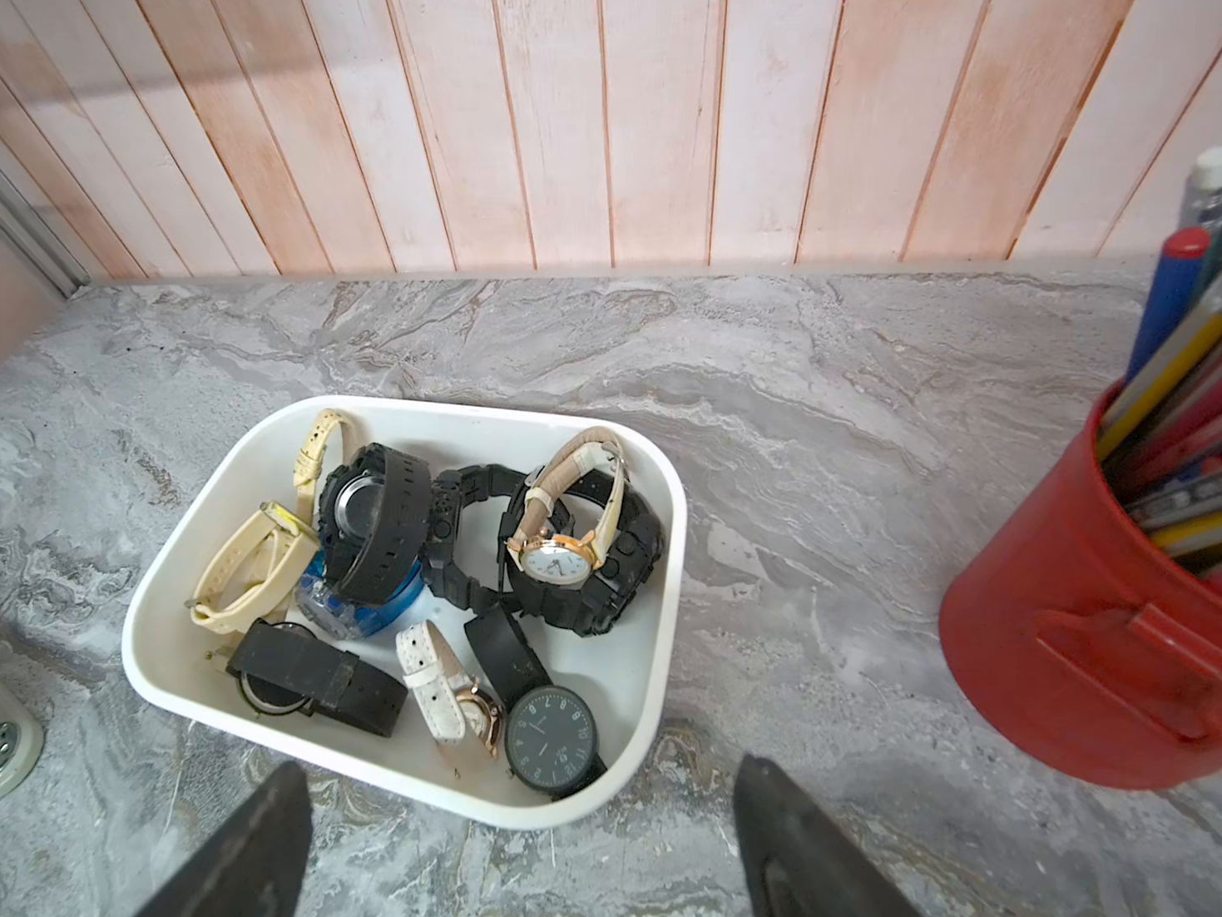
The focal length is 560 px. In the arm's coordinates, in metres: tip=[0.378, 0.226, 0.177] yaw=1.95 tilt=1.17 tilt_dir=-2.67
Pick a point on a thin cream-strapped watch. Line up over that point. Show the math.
Thin cream-strapped watch: at (558, 559)
Spot straight below the gripper: (621, 900)
Error right in the image ≈ -0.010 m
Error up in the image ≈ 0.102 m
Image right, in the arm's axes = (cos(yaw), sin(yaw)) = (cos(1.95), sin(1.95)) = (-0.370, 0.929)
Image up, in the arm's axes = (-sin(yaw), cos(yaw)) = (-0.929, -0.370)
Move = error right × image right + error up × image up = -0.010 × (-0.370, 0.929) + 0.102 × (-0.929, -0.370) = (-0.091, -0.047) m
New position = tip + move = (0.378, 0.226) + (-0.091, -0.047) = (0.287, 0.179) m
Length of the move = √((-0.091)² + (-0.047)²) = 0.102 m
Already lined up (within 0.02 m)? 0.102 ≥ 0.02, so no
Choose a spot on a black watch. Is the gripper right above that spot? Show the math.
Black watch: at (370, 552)
Spot straight below the gripper: (621, 900)
Error right in the image ≈ -0.091 m
Error up in the image ≈ 0.109 m
Image right, in the arm's axes = (cos(yaw), sin(yaw)) = (cos(1.95), sin(1.95)) = (-0.370, 0.929)
Image up, in the arm's axes = (-sin(yaw), cos(yaw)) = (-0.929, -0.370)
Move = error right × image right + error up × image up = -0.091 × (-0.370, 0.929) + 0.109 × (-0.929, -0.370) = (-0.068, -0.125) m
New position = tip + move = (0.378, 0.226) + (-0.068, -0.125) = (0.310, 0.101) m
Length of the move = √((-0.068)² + (-0.125)²) = 0.142 m
Lined up (within 0.02 m)? 0.142 ≥ 0.02, so no
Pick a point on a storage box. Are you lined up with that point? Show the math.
Storage box: at (608, 666)
Spot straight below the gripper: (621, 900)
Error right in the image ≈ 0.003 m
Error up in the image ≈ 0.083 m
Image right, in the arm's axes = (cos(yaw), sin(yaw)) = (cos(1.95), sin(1.95)) = (-0.370, 0.929)
Image up, in the arm's axes = (-sin(yaw), cos(yaw)) = (-0.929, -0.370)
Move = error right × image right + error up × image up = 0.003 × (-0.370, 0.929) + 0.083 × (-0.929, -0.370) = (-0.078, -0.028) m
New position = tip + move = (0.378, 0.226) + (-0.078, -0.028) = (0.300, 0.198) m
Length of the move = √((-0.078)² + (-0.028)²) = 0.083 m
Lined up (within 0.02 m)? 0.083 ≥ 0.02, so no
